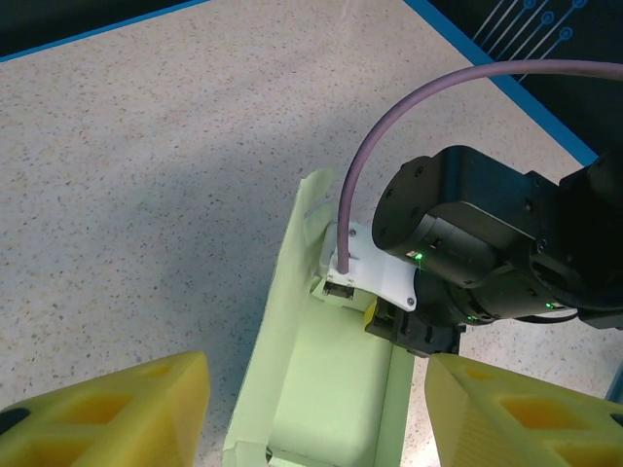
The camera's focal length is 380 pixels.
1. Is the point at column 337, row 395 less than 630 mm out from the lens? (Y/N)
Y
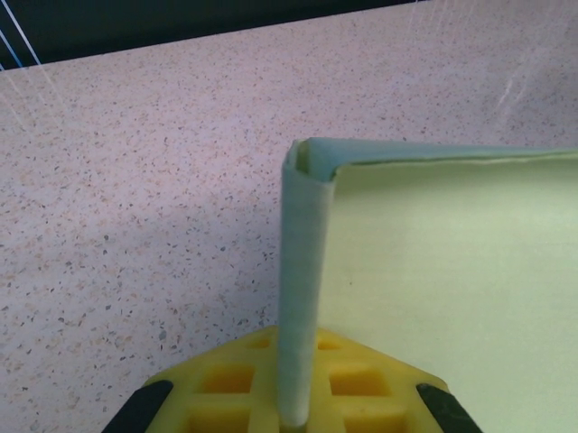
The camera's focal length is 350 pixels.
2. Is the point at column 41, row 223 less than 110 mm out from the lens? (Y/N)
N
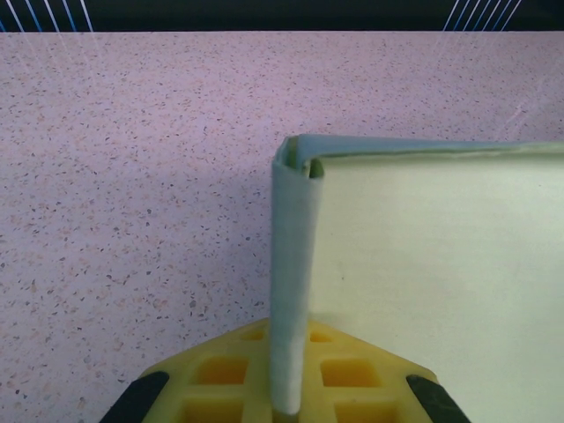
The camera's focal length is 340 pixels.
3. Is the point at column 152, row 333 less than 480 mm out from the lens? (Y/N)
Y
